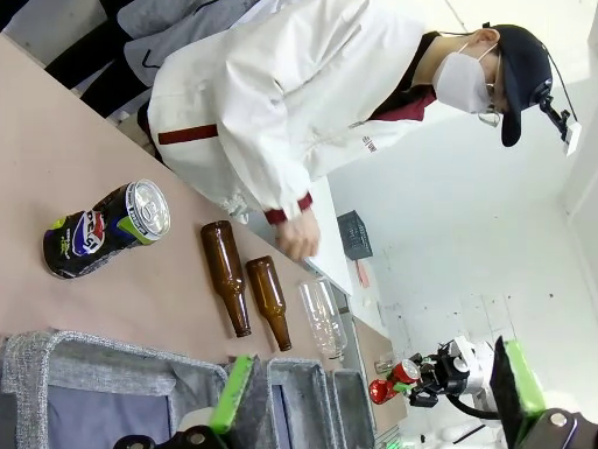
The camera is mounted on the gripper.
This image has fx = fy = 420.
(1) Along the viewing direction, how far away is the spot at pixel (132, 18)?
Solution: 110.9 centimeters.
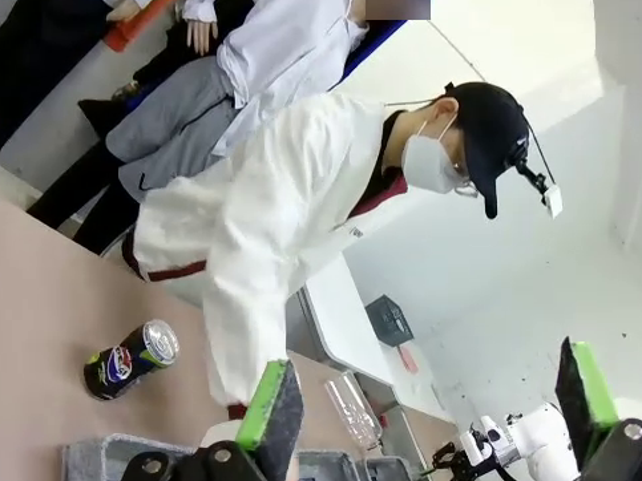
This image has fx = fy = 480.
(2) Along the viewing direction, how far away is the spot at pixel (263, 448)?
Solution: 10.8 centimeters.
